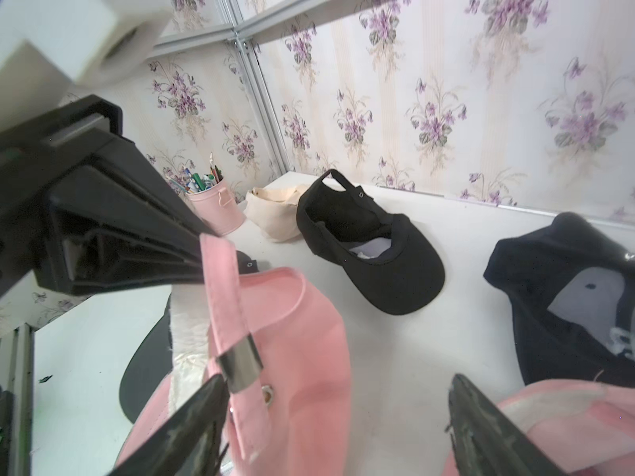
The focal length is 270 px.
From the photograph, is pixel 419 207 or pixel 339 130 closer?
pixel 419 207

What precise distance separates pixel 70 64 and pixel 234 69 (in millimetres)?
826

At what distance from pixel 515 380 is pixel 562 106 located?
38.9 centimetres

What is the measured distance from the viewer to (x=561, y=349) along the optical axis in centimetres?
24.7

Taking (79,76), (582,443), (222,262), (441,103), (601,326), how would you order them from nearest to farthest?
(79,76) → (222,262) → (582,443) → (601,326) → (441,103)

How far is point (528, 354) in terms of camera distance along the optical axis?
0.26 metres

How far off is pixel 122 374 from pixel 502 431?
51.9 centimetres

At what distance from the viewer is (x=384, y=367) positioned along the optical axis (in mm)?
313

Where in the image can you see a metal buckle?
[239, 367]

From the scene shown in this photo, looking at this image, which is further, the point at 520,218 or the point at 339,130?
the point at 339,130

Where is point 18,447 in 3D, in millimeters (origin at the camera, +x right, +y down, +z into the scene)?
(-390, 255, 374)

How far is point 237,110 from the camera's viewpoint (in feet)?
2.69

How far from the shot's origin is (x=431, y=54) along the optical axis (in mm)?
477

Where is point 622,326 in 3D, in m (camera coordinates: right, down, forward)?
(0.319, 0.086, 0.260)

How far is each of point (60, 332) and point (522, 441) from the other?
0.75 meters

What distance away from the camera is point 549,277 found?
0.32 m

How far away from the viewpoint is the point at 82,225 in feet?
0.40

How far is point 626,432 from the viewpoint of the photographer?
0.17m
